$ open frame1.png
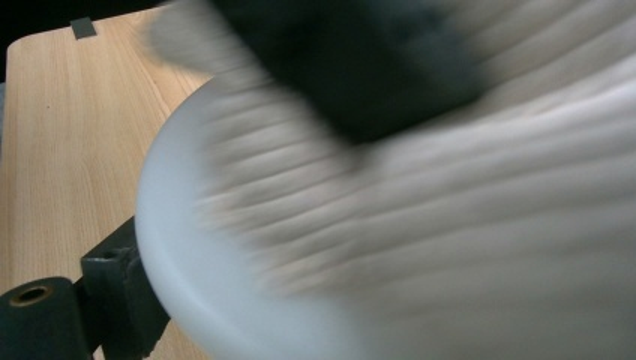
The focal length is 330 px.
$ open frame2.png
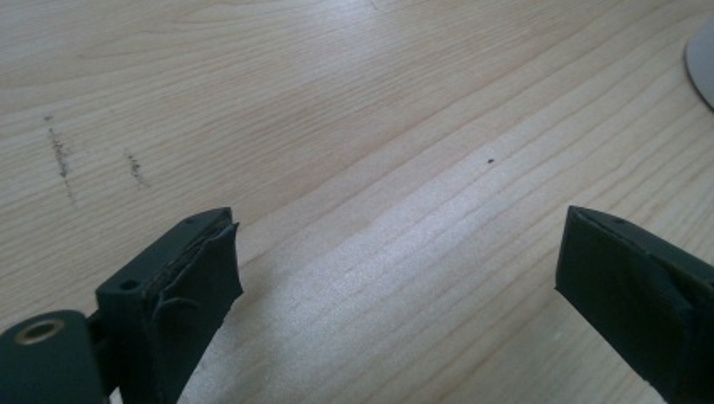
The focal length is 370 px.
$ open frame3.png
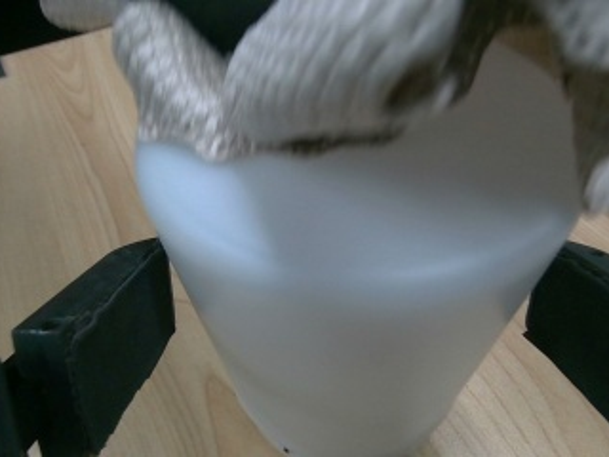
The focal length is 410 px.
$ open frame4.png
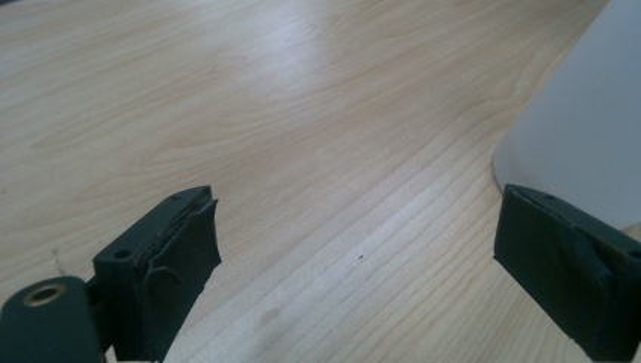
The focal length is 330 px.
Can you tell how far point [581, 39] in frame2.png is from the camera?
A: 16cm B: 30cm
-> A
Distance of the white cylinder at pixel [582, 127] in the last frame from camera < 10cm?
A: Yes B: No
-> B
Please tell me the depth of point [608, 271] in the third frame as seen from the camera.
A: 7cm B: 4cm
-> A
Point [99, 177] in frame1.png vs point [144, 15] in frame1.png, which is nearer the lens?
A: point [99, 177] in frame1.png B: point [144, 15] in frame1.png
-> A
